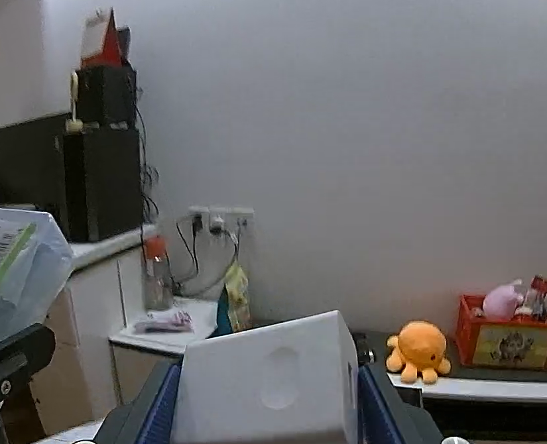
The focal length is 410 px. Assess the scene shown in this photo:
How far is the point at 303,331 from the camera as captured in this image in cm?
10.8

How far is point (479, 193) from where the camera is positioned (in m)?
1.202

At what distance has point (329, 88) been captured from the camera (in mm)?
1278

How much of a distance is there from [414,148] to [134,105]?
0.954 meters

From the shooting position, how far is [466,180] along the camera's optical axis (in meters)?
1.209

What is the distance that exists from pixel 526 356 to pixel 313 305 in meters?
0.744

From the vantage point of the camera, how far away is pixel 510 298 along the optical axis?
3.487 feet

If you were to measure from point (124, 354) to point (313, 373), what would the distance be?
1233 mm

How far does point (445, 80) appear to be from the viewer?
3.863ft

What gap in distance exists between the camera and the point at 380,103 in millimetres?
1244

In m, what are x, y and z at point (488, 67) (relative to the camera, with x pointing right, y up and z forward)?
(0.691, 0.520, 1.133)

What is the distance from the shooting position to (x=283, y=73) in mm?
1308

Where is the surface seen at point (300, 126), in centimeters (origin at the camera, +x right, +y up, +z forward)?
(8.7, 31.6, 132.1)

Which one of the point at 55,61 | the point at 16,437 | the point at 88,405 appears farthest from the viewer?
the point at 55,61

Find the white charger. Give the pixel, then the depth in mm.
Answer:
[268, 392], 98 mm

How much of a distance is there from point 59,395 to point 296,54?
4.468 ft

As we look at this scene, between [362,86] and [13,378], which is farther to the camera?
[362,86]

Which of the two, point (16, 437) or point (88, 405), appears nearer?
point (88, 405)
